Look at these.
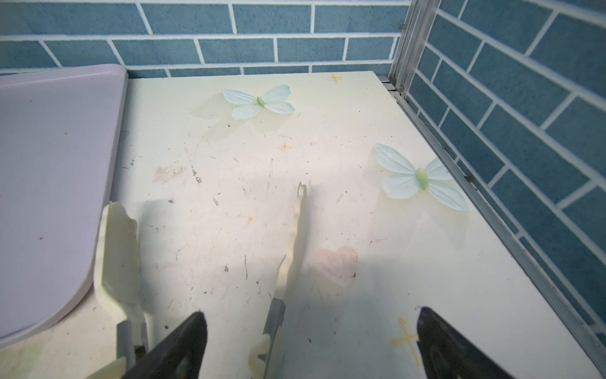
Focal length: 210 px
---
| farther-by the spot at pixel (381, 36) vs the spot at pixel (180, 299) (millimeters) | 222 |
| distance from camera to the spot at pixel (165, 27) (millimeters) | 319 |
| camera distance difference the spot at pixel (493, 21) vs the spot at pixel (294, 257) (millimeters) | 86 |
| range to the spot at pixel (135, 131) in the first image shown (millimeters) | 263 |
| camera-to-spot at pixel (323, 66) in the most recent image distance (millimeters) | 398 |
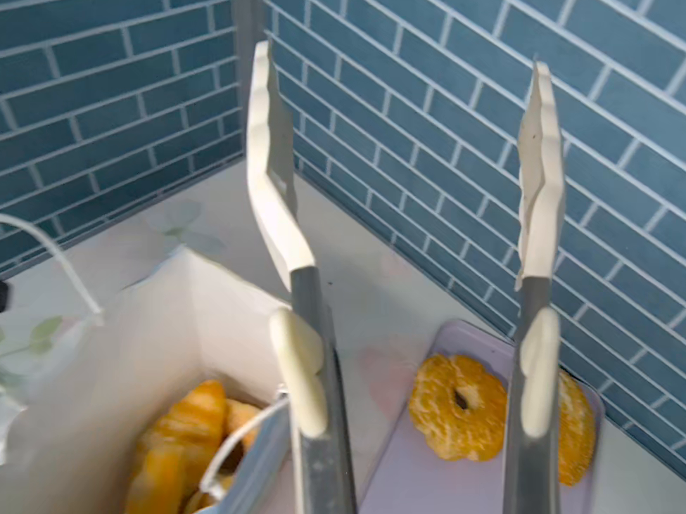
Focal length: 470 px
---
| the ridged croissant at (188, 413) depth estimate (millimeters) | 453 |
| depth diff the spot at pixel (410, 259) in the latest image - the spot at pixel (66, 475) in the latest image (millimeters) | 431 |
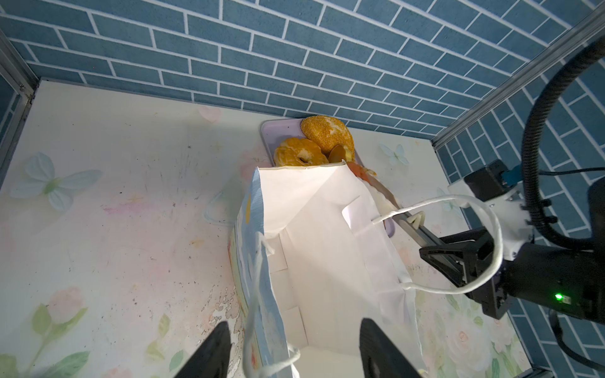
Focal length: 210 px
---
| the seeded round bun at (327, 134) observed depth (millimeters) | 550 |
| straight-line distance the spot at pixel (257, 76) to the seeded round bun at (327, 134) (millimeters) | 212 |
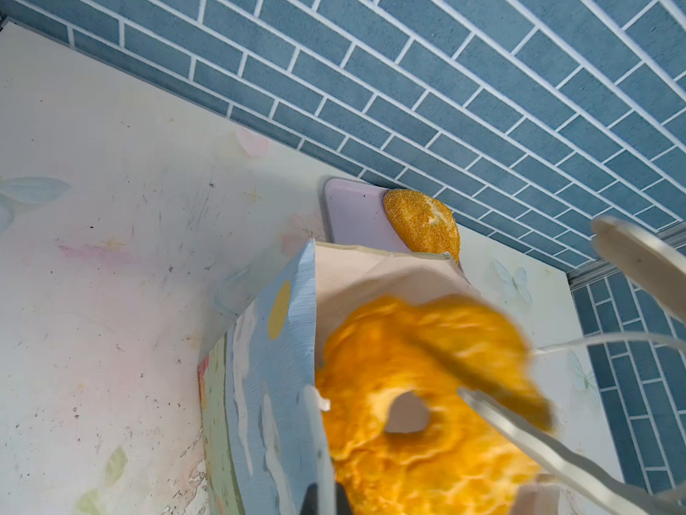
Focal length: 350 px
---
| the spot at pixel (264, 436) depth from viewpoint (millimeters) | 155 |
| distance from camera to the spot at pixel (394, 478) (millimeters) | 155 |
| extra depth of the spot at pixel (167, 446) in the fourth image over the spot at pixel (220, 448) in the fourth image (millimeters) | 53 |
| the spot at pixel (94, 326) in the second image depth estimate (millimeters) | 338 |
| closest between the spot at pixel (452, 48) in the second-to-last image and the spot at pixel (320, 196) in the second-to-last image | spot at pixel (320, 196) in the second-to-last image |
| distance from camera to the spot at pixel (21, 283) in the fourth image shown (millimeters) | 314 |
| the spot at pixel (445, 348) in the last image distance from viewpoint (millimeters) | 172 |
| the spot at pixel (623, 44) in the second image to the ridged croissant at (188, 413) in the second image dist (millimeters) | 525 |
